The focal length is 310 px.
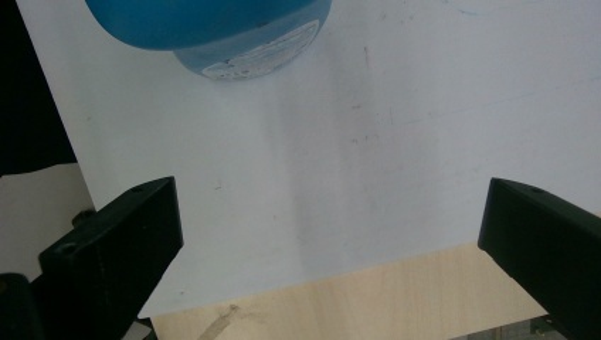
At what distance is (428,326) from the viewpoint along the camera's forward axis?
0.299 metres

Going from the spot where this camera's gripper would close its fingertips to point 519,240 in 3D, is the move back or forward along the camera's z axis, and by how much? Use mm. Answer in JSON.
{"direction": "back", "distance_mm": 32}

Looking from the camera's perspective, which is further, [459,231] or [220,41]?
[459,231]

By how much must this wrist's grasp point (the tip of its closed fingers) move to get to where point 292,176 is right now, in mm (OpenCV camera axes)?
(-15, -1, 143)

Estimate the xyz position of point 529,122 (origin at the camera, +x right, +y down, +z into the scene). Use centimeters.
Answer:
(19.7, -4.1, 26.3)

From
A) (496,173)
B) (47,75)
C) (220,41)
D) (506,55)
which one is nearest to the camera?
(220,41)

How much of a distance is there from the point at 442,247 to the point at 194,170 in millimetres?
229

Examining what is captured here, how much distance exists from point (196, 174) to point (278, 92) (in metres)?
0.093

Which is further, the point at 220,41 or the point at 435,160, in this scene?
the point at 435,160

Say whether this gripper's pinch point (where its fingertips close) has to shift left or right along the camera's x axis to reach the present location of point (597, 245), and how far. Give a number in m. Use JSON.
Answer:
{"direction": "right", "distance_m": 0.051}

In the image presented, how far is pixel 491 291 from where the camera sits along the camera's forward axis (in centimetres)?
29.7

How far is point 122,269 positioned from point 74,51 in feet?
0.741

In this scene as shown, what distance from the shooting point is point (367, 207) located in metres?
0.266

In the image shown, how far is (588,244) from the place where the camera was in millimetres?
63

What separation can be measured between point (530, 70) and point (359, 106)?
14.7cm

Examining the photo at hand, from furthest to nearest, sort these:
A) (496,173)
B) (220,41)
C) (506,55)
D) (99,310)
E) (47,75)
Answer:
(496,173) > (506,55) > (47,75) > (220,41) > (99,310)

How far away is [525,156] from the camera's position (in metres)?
0.269

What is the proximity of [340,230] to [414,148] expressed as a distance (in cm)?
9.4

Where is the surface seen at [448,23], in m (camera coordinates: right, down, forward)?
(0.116, -0.115, 0.240)

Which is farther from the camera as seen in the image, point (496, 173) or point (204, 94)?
point (496, 173)

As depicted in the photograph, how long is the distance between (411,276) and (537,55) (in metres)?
0.217

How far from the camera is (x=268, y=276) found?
10.70 inches

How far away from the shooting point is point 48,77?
22.4cm

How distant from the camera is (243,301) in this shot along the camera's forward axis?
0.903 ft

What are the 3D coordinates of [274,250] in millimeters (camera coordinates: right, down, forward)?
(-22, 70, 267)

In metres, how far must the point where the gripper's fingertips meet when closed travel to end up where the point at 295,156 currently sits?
0.141

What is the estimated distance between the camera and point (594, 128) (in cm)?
26.9
